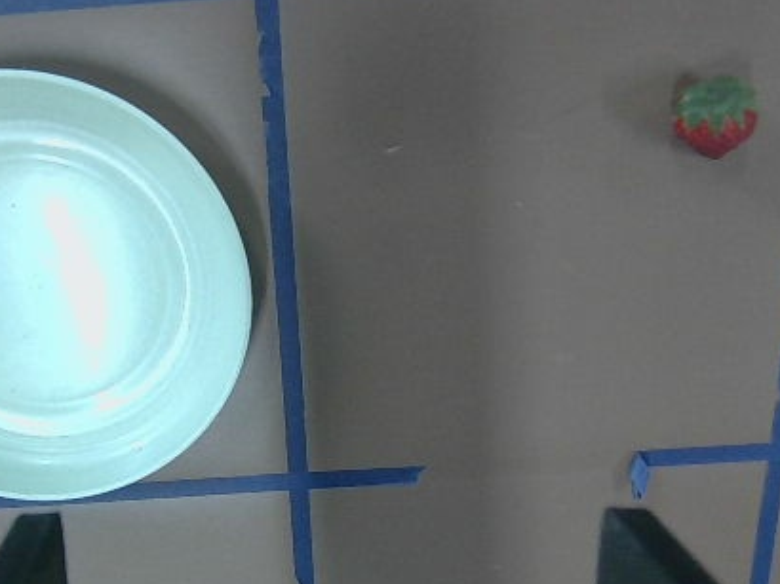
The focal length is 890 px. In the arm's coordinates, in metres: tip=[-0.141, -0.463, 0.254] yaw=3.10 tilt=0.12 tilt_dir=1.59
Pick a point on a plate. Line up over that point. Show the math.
Plate: pixel (25, 286)
Where the gripper would land: (299, 222)
Gap right in the picture ≈ -0.124 m
Gap up in the picture ≈ -0.026 m
Picture right, in the arm's axes = (cos(yaw), sin(yaw)) = (cos(3.10), sin(3.10)) = (-0.999, 0.042)
Picture up, in the arm's axes = (-sin(yaw), cos(yaw)) = (-0.042, -0.999)
Move = gap right × picture right + gap up × picture up = -0.124 × (-0.999, 0.042) + (-0.026) × (-0.042, -0.999) = (0.125, 0.021) m
Goal = tip + move = (-0.141, -0.463) + (0.125, 0.021) = (-0.016, -0.442) m
Distance to move = √(0.125² + 0.021²) = 0.127 m
Already lined up (within 0.02 m)? 0.127 ≥ 0.02, so no
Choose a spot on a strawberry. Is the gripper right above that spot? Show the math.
Strawberry: pixel (714, 109)
Where the gripper would land: (299, 222)
Gap right in the picture ≈ 0.167 m
Gap up in the picture ≈ 0.049 m
Picture right, in the arm's axes = (cos(yaw), sin(yaw)) = (cos(3.10), sin(3.10)) = (-0.999, 0.042)
Picture up, in the arm's axes = (-sin(yaw), cos(yaw)) = (-0.042, -0.999)
Move = gap right × picture right + gap up × picture up = 0.167 × (-0.999, 0.042) + 0.049 × (-0.042, -0.999) = (-0.169, -0.042) m
Goal = tip + move = (-0.141, -0.463) + (-0.169, -0.042) = (-0.310, -0.505) m
Distance to move = √((-0.169)² + (-0.042)²) = 0.174 m
Lined up (within 0.02 m)? 0.174 ≥ 0.02, so no
